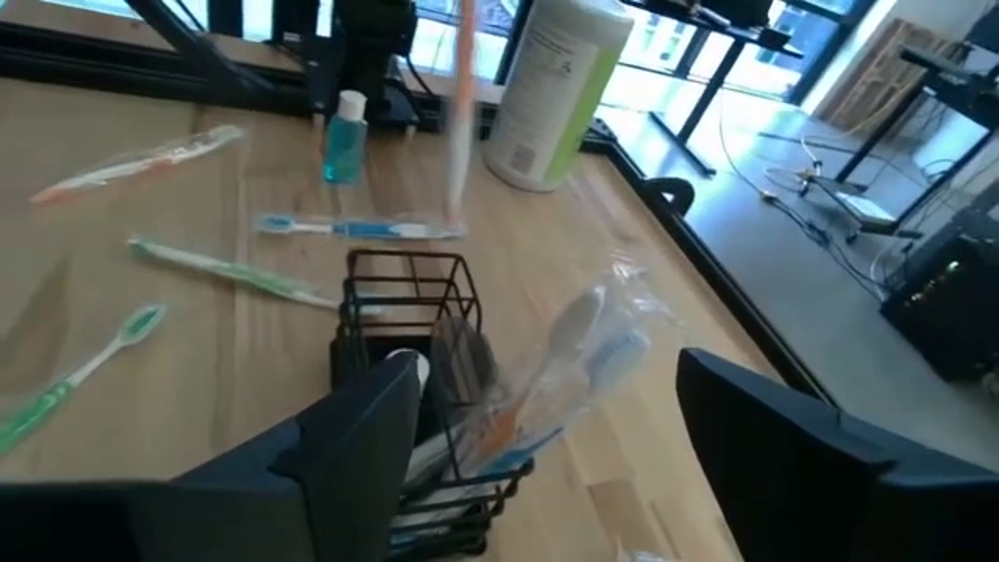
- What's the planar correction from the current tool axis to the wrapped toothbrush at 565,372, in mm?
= 13 right; 55 down
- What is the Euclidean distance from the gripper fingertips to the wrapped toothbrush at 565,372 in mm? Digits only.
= 105
